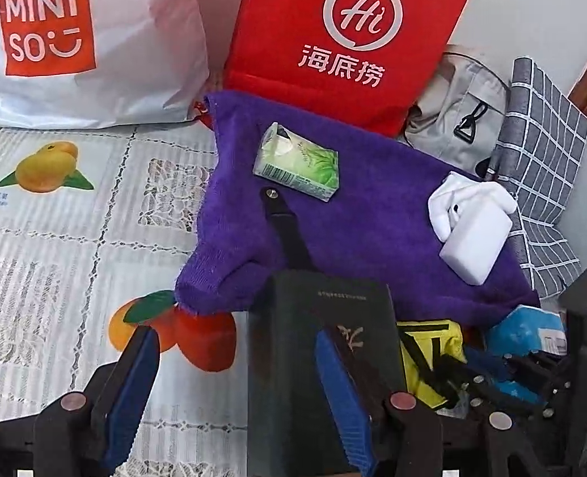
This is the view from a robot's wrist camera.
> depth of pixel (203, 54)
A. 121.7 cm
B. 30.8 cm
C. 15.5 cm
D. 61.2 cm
B
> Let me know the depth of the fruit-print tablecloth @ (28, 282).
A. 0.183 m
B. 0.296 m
A
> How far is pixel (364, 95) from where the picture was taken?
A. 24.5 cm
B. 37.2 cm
B
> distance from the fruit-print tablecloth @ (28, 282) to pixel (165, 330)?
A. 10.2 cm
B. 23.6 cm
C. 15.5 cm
A
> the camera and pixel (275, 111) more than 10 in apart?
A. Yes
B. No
A
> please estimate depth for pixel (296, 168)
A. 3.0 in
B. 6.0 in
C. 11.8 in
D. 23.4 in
C
